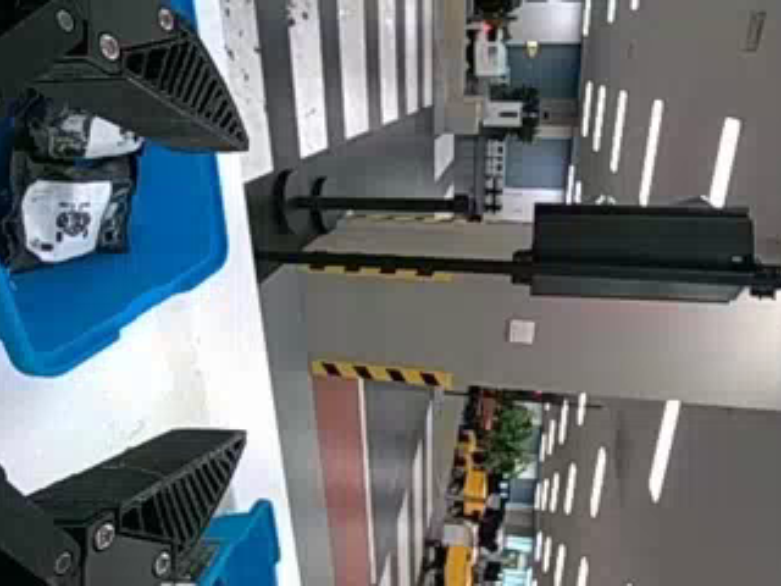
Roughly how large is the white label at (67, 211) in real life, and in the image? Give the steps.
Actual size ≈ 5.6 cm
Edges: (67, 184), (67, 260)
Apparent size = 260 - 184 = 76 px
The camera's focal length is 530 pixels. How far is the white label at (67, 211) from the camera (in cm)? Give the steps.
Distance = focal length * actual size / apparent size = 530 * 5.6 / 76 = 39.1 cm
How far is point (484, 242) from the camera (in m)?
2.93
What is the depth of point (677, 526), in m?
4.57
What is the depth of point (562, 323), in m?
2.67
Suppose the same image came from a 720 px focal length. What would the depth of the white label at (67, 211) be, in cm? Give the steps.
Distance = focal length * actual size / apparent size = 720 * 5.6 / 76 = 53.1 cm
